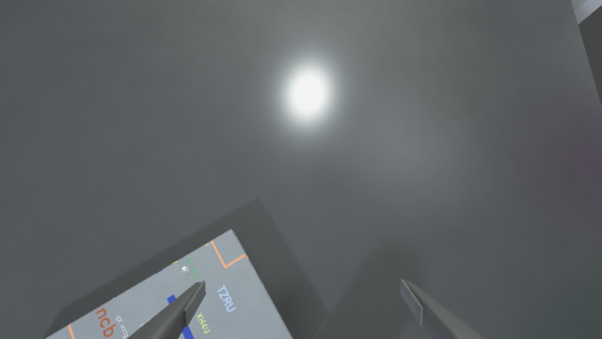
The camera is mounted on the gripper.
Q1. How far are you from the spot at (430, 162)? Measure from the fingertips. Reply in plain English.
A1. Measured at the fingertips, my distance to the spot at (430, 162) is 34.6 cm.

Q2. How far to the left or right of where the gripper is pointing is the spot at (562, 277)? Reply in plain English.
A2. Measured sideways from the fingers, the position of the spot at (562, 277) is 34.2 cm right.

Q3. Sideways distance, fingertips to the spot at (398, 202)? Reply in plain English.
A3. The off-center distance of the spot at (398, 202) from the gripper centerline is 13.4 cm right.

